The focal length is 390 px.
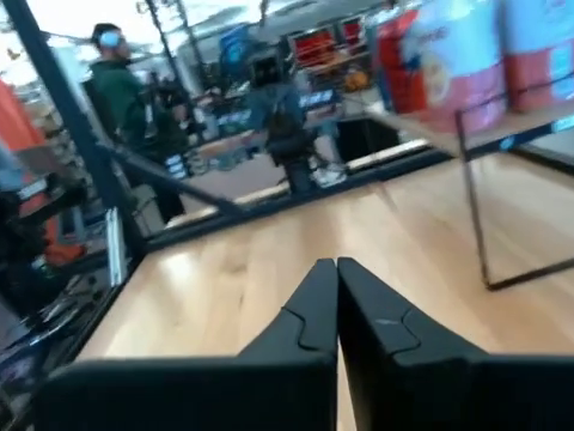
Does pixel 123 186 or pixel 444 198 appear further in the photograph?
pixel 123 186

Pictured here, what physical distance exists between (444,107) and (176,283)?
476 mm

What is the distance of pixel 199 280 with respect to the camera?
60.6cm

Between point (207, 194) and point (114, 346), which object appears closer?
point (114, 346)

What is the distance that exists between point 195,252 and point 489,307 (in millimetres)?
518

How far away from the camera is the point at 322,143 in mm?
735

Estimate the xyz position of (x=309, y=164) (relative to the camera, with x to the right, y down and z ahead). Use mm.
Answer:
(43, -98, 755)

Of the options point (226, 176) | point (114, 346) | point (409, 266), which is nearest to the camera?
point (409, 266)

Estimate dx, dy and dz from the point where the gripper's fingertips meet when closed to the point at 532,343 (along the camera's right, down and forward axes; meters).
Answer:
(0.182, 0.083, 0.193)

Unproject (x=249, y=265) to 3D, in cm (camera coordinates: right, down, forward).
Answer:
(-5.7, 7.6, 60.2)

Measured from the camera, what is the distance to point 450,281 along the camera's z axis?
1.323ft

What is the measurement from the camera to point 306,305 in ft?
0.248

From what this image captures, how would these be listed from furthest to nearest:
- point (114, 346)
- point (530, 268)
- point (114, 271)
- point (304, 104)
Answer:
point (114, 271) → point (304, 104) → point (114, 346) → point (530, 268)

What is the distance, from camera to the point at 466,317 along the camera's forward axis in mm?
350

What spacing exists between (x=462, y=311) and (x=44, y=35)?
2.469 feet

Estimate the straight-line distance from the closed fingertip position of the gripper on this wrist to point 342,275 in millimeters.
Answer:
16

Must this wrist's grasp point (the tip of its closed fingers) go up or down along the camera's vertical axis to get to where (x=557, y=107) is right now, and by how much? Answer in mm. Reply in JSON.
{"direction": "up", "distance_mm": 112}

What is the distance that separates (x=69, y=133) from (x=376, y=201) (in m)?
0.556

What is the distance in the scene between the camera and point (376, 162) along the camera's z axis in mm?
813

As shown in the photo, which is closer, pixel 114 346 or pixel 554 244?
pixel 554 244

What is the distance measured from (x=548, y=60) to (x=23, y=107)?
152.16 inches

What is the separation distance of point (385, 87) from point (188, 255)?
45.0 cm

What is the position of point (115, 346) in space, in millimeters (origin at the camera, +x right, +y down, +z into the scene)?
(-222, 169, 508)

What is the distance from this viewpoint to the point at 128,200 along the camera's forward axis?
766 mm

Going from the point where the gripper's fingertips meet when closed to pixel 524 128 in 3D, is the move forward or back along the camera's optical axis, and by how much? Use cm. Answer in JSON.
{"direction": "forward", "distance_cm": 21.1}

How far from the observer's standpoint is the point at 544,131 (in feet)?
1.051

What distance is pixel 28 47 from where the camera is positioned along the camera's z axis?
0.654 meters
